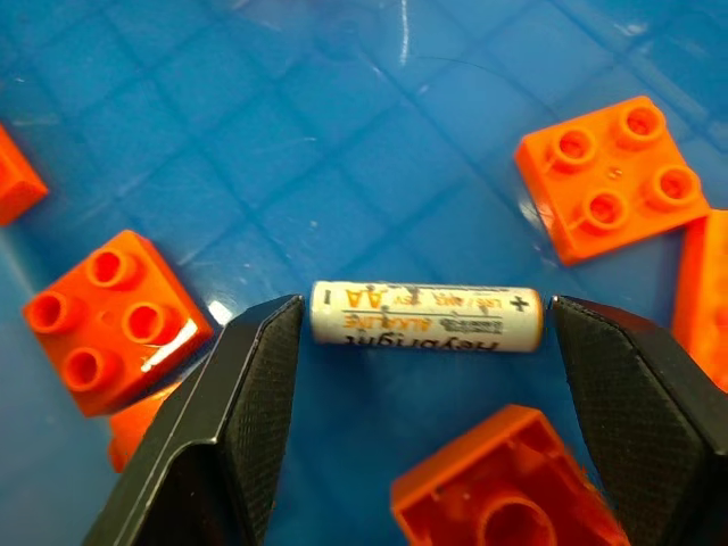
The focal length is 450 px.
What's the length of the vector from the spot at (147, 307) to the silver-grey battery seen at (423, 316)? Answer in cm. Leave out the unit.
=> 6.2
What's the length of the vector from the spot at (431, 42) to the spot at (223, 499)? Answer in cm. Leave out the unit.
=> 12.9
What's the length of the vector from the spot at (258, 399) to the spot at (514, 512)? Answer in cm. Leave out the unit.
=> 5.3
